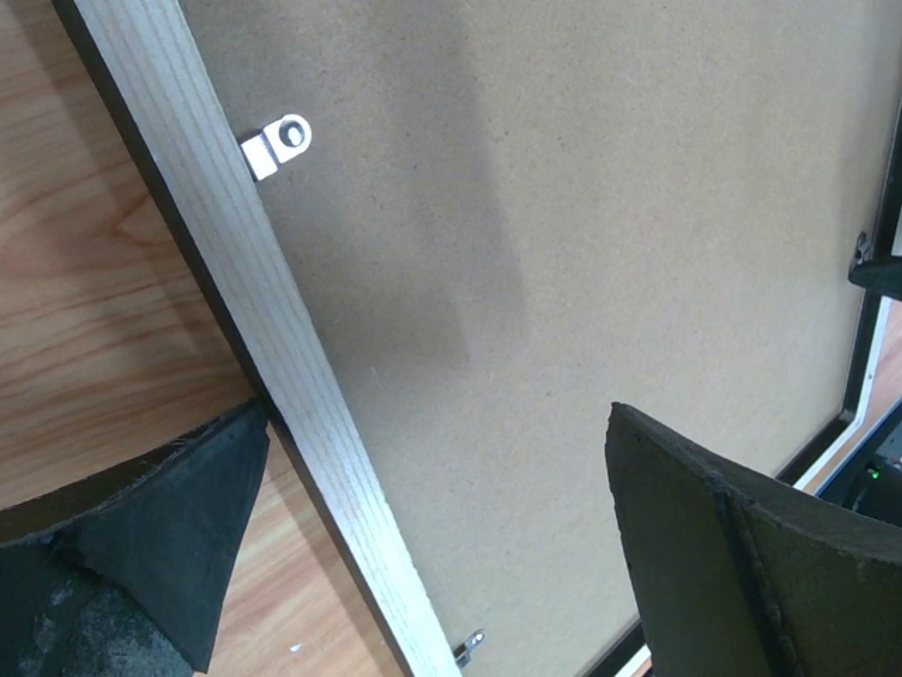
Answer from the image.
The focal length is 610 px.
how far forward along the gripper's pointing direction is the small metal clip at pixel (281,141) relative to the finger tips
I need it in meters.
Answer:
0.032 m more.
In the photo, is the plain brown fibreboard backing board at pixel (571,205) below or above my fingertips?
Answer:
In the photo, the plain brown fibreboard backing board at pixel (571,205) is above the fingertips.
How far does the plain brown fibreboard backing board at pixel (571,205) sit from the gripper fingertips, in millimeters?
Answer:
82 mm, roughly.
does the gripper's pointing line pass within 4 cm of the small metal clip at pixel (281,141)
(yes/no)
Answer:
No.
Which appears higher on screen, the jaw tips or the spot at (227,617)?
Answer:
In the image, the jaw tips appear higher than the spot at (227,617).
